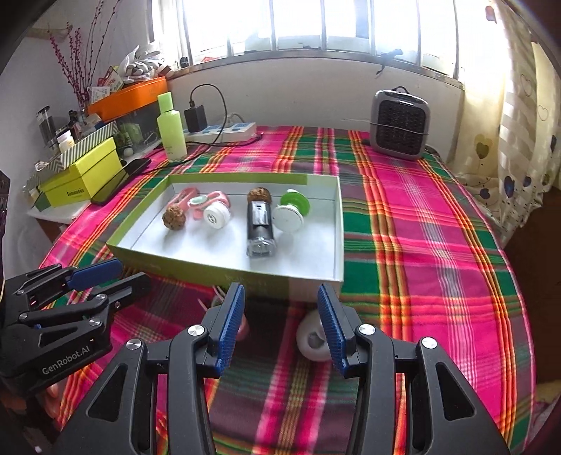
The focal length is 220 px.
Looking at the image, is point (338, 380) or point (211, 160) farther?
point (211, 160)

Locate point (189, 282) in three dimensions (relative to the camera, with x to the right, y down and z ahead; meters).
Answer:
(-0.083, 0.044, 0.185)

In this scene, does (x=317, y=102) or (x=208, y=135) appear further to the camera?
(x=317, y=102)

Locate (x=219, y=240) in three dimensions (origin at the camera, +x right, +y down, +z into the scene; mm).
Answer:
(-64, 6, 228)

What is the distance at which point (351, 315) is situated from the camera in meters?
0.088

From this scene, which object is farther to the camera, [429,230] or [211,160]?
[211,160]

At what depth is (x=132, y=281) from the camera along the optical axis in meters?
0.125

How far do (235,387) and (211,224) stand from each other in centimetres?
17.3

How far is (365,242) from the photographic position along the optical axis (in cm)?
21.3

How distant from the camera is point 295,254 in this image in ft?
0.681

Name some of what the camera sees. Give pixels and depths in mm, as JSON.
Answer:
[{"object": "white floor", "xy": [316, 217], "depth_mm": 244}]

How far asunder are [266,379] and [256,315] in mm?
54

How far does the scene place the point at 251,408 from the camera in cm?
11.1

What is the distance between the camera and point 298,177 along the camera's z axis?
0.253 meters

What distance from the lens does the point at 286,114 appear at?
1.872ft

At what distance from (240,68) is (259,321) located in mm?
658

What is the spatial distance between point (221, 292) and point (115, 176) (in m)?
0.436

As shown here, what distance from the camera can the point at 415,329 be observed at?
0.139m
